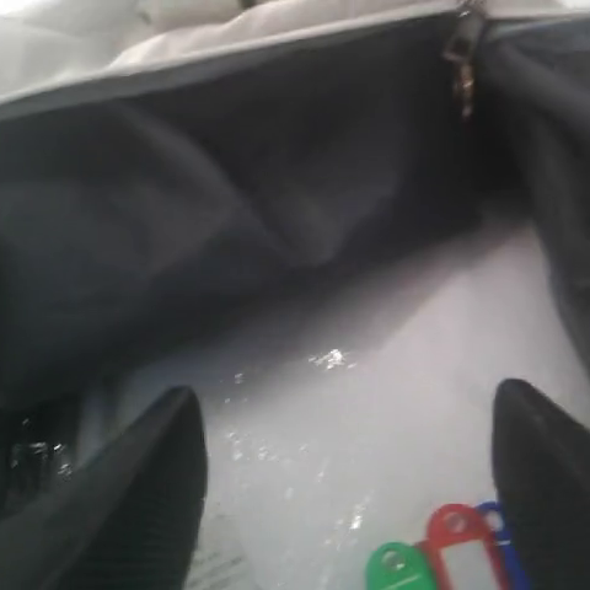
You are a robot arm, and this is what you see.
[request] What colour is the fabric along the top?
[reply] The fabric is dark grey.
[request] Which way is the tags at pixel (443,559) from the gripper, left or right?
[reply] right
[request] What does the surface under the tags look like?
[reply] It is a pale, greyish-white surface with some shiny spots.
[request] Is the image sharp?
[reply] No, the image is rather soft and blurry.
